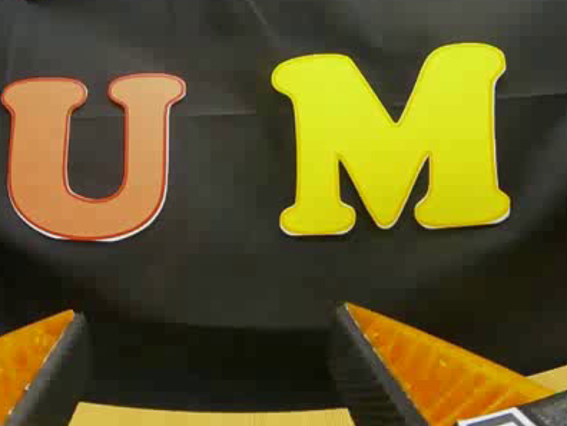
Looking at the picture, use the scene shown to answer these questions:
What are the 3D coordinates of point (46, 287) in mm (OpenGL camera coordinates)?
(-343, -144, -618)

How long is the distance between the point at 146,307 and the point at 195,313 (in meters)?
0.069

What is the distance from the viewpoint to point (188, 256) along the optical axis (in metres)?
0.606

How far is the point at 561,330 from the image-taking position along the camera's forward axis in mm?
642

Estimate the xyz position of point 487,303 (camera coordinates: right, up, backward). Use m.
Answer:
(0.299, -0.164, -0.620)

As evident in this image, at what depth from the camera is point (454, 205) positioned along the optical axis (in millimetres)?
579

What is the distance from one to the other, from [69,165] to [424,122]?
0.488 m

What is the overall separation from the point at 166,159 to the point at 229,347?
31.4 centimetres

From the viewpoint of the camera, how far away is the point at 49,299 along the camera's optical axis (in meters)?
0.621

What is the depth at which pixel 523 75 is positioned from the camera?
0.540 m

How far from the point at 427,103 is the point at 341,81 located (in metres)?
0.118

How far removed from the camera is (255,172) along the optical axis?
1.924 ft

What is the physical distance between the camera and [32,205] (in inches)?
23.51

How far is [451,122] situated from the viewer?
0.559 m

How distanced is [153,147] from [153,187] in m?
0.061

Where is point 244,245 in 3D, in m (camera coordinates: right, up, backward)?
(-0.050, -0.050, -0.603)

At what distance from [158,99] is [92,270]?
291 millimetres

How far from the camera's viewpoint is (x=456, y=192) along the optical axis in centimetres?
57.7
